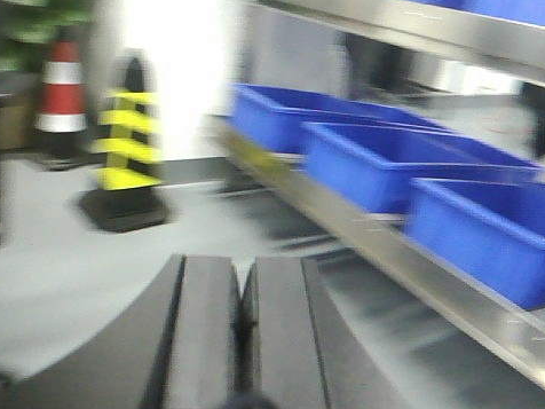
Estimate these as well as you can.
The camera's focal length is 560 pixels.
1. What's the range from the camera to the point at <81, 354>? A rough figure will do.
around 8 centimetres
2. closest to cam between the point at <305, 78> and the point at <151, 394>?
the point at <151, 394>
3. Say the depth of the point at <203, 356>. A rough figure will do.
around 9 centimetres
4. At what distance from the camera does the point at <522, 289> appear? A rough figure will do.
around 130 centimetres
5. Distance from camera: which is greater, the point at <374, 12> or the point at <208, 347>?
the point at <374, 12>
